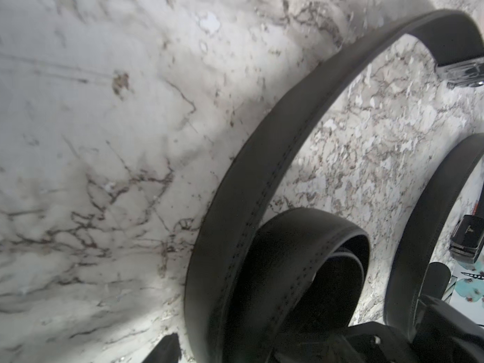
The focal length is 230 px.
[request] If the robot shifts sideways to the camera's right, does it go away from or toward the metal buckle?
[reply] Toward.
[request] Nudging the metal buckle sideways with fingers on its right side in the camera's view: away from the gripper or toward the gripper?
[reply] Toward the gripper.
